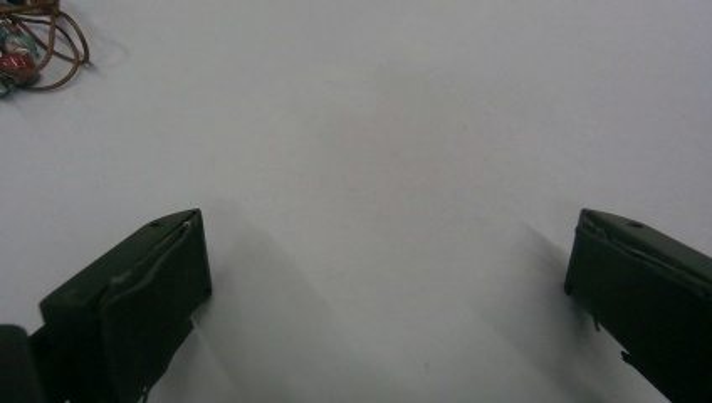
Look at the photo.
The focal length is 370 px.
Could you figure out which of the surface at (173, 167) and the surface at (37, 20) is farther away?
The surface at (37, 20)
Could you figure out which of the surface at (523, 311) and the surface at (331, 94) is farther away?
The surface at (331, 94)
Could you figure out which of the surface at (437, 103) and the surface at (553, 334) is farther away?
The surface at (437, 103)
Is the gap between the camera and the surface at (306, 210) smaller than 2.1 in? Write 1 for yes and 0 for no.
0
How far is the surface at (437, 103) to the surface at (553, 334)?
Around 3.1 in
